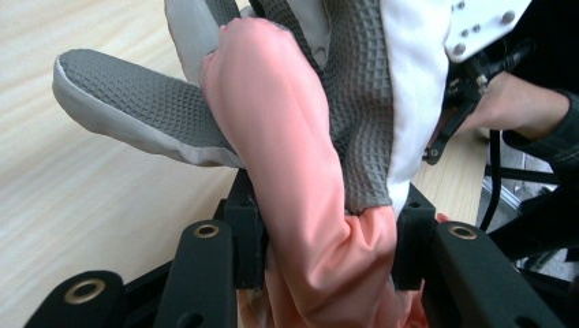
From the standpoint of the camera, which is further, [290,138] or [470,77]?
[470,77]

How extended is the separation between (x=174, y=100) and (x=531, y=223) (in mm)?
547

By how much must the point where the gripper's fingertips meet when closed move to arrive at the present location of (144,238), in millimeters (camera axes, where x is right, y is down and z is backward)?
(-100, 40, -71)

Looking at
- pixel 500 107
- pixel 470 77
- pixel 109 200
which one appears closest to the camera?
pixel 109 200

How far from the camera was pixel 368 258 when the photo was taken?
68 mm

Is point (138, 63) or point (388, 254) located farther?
point (138, 63)

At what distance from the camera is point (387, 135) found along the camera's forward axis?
71 millimetres

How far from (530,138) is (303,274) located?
0.35 m

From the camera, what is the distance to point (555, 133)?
0.941 ft

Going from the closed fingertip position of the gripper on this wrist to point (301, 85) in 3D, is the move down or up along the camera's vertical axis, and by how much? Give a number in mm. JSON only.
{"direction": "up", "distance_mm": 24}

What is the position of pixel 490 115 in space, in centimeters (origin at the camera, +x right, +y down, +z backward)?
(18.4, -4.4, -26.7)

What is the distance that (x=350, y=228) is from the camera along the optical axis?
0.07 m

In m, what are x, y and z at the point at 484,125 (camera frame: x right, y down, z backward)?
(0.185, -0.036, -0.277)

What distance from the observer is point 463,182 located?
32.5 centimetres

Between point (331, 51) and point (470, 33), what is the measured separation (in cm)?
17.6

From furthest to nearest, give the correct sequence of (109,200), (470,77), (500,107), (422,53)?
(500,107), (470,77), (109,200), (422,53)

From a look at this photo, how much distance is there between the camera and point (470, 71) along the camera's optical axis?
214 mm

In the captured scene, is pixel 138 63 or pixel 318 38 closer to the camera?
pixel 318 38

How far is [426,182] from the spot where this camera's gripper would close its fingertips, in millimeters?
231

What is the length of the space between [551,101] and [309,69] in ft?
1.05

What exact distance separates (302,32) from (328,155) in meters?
0.03

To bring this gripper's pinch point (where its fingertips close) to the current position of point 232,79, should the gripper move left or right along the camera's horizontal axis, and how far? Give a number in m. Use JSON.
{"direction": "left", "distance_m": 0.024}

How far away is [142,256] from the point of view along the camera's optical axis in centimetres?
17.9

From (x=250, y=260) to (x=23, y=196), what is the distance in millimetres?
171

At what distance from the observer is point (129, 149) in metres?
0.20

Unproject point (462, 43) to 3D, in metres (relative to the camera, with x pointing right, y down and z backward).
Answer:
(0.117, -0.081, -0.197)

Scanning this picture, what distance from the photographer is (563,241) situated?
0.41m
